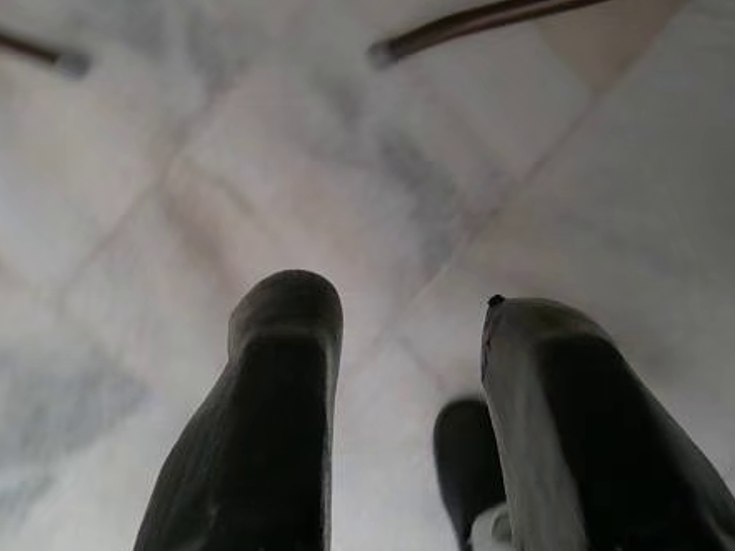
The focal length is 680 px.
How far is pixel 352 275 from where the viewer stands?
68.4cm

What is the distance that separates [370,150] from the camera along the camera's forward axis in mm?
686

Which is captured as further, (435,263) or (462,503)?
(435,263)

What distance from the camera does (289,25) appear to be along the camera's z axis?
709mm

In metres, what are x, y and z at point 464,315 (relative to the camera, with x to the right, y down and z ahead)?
(0.095, 0.038, 0.676)

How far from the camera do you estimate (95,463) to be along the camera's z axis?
27.53 inches

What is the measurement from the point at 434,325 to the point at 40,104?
0.492 m

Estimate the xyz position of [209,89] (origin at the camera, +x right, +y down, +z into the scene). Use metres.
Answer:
(-0.167, -0.198, 0.704)

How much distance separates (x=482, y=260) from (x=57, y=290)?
1.445 feet

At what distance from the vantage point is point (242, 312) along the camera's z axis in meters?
0.090

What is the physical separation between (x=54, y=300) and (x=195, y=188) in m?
0.190

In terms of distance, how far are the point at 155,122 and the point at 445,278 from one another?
0.344 m

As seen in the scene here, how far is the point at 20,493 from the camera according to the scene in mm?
705

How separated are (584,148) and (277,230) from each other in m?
0.317

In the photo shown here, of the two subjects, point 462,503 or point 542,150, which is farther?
point 542,150

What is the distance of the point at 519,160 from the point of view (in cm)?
67.6

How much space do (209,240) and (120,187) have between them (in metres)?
0.112

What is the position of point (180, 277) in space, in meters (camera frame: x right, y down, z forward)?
(-0.192, 0.001, 0.695)

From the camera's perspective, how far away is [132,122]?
708 mm

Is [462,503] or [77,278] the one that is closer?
[462,503]

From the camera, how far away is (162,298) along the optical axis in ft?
2.282
